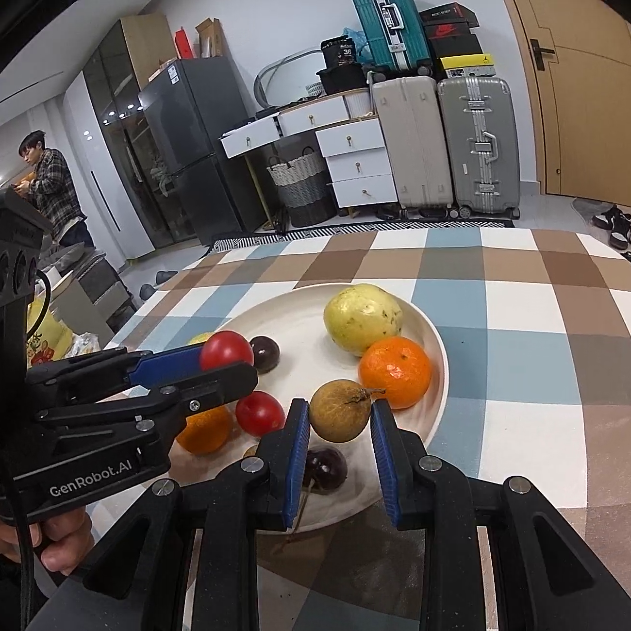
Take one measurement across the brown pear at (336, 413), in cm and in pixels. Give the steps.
True size ≈ 2.7 cm
Endpoints: (322, 438), (356, 382)
Size in the image = √((356 − 322)² + (438 − 382)²) = 66 px
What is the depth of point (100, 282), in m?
1.514
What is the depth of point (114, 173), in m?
2.522
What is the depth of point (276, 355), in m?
0.243
